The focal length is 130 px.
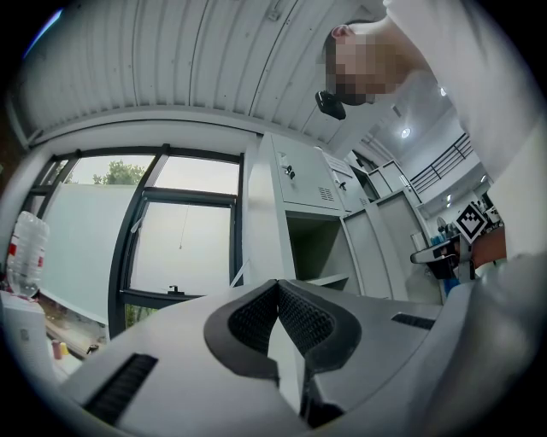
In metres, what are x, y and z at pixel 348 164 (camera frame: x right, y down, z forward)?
(0.519, -0.379, 0.800)

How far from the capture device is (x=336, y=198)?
0.52m

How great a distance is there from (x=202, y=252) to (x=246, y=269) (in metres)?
0.40

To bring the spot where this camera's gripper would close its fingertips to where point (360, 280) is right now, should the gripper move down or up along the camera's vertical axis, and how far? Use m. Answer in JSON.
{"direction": "down", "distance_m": 0.155}

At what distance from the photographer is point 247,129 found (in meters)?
1.30

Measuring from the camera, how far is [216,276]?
2.721 feet

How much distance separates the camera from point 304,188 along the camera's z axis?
18.41 inches

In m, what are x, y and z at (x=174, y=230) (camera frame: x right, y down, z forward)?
(-0.760, 0.099, 0.840)

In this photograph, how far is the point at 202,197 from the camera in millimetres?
1013

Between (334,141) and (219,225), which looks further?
(334,141)

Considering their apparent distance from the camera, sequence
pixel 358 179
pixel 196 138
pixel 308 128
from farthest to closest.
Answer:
1. pixel 308 128
2. pixel 196 138
3. pixel 358 179

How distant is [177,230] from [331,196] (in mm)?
1052

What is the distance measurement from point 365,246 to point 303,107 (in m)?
1.74

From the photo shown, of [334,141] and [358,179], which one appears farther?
[334,141]

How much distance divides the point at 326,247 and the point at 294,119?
1693 mm

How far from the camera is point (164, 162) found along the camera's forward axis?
1072mm

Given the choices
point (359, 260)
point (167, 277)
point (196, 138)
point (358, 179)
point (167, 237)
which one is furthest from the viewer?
point (196, 138)

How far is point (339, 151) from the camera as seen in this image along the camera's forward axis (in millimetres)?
1680

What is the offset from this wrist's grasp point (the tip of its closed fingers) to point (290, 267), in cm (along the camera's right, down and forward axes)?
(3.0, 6.8, 19.3)

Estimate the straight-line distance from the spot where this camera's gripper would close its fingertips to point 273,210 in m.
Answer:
0.29

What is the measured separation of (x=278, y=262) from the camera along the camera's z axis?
327mm

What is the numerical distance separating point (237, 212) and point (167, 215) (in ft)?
1.89

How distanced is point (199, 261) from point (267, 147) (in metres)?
0.86

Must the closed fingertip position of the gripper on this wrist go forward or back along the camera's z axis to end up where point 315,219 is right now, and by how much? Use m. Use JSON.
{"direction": "forward", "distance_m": 0.347}

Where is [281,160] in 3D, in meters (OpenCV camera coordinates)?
(0.029, -0.233, 0.499)

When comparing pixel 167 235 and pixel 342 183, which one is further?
pixel 167 235

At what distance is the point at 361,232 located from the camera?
0.41 metres
